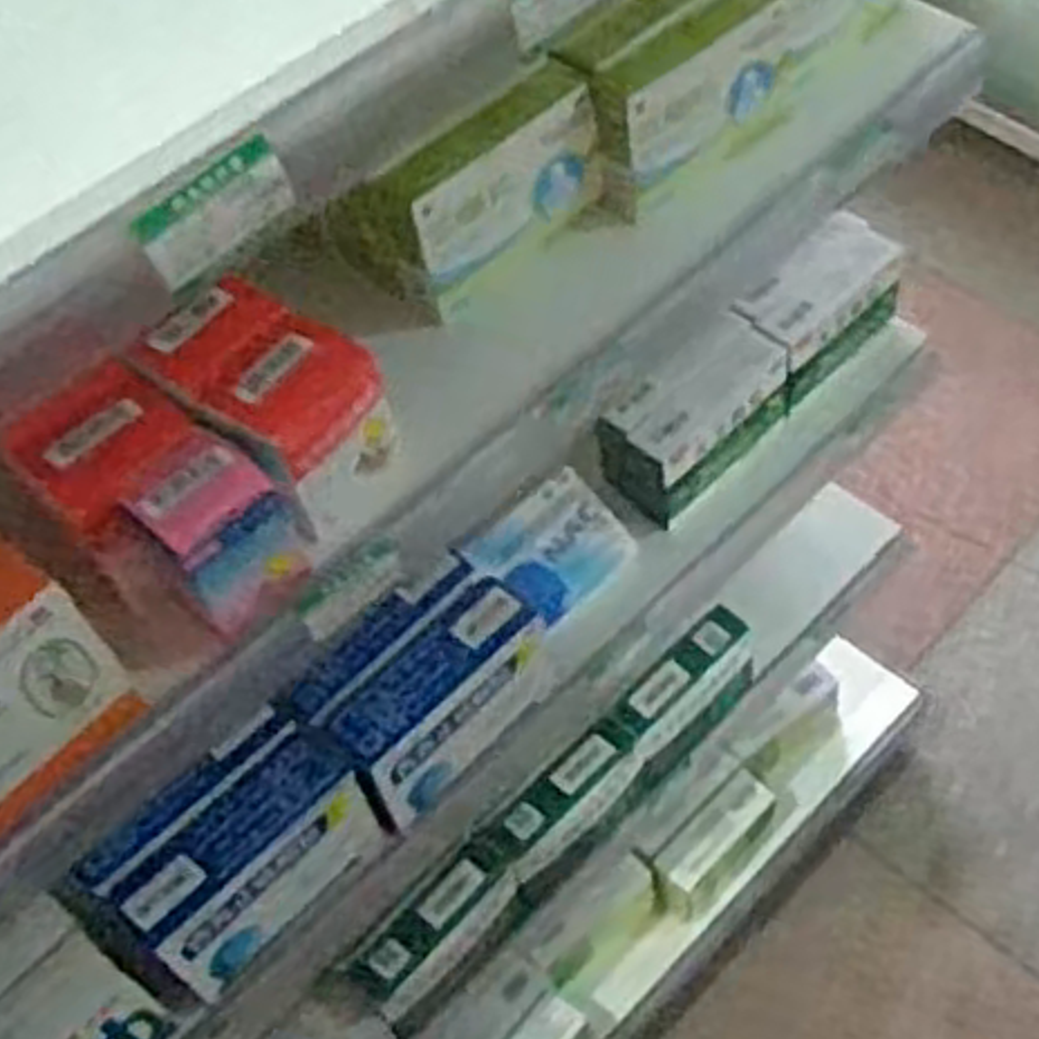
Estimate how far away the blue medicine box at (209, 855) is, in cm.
88.4
